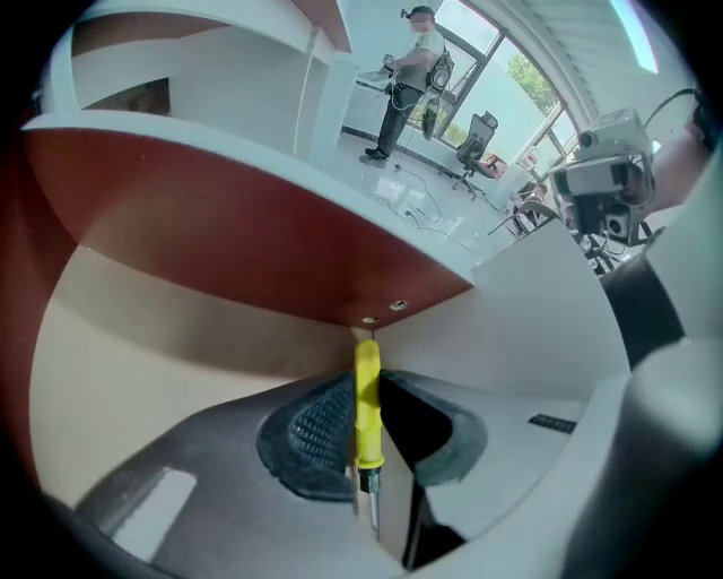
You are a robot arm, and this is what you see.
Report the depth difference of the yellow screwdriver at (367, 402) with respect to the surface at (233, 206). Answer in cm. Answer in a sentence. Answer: The distance from the camera to the yellow screwdriver at (367, 402) exceeds that to the surface at (233, 206) by 6.0 cm.
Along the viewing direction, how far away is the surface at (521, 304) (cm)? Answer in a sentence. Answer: Looking through the camera, the surface at (521, 304) is about 6.1 cm away.
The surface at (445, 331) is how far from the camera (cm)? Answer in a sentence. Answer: The distance from the camera to the surface at (445, 331) is 9.0 cm.
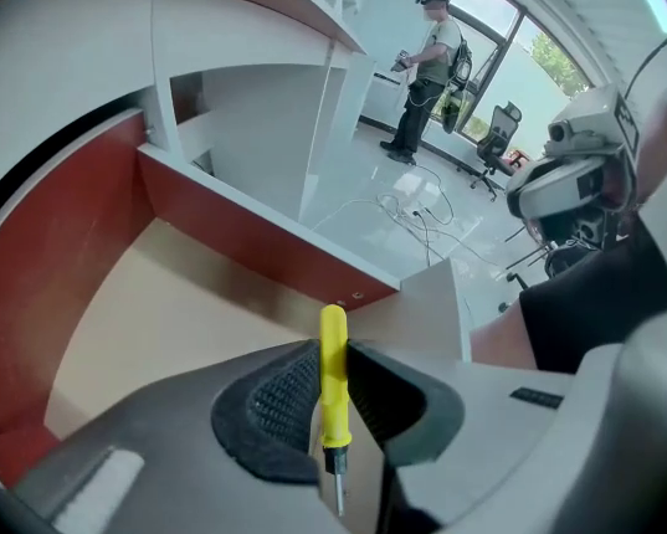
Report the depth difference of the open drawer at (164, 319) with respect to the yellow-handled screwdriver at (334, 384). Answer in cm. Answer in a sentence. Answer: The distance from the camera to the open drawer at (164, 319) exceeds that to the yellow-handled screwdriver at (334, 384) by 4.6 cm.
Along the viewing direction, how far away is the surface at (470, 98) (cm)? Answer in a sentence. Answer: Looking through the camera, the surface at (470, 98) is about 192.2 cm away.
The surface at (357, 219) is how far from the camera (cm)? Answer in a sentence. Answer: The distance from the camera to the surface at (357, 219) is 107.6 cm.
